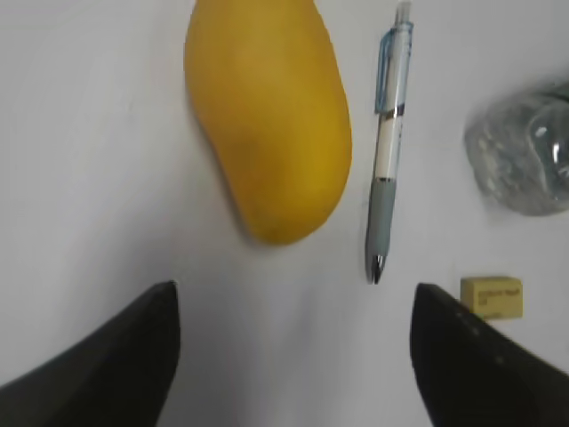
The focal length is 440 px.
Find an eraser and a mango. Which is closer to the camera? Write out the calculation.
Eraser: pixel (491, 297), depth ≈ 24.3 cm
Mango: pixel (271, 116), depth ≈ 16.7 cm
Comparison: 16.7 < 24.3
Closer to the camera: mango
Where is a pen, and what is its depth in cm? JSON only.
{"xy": [387, 151], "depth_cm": 22.8}
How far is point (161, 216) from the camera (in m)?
0.207
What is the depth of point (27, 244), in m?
0.193
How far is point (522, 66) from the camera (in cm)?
25.8
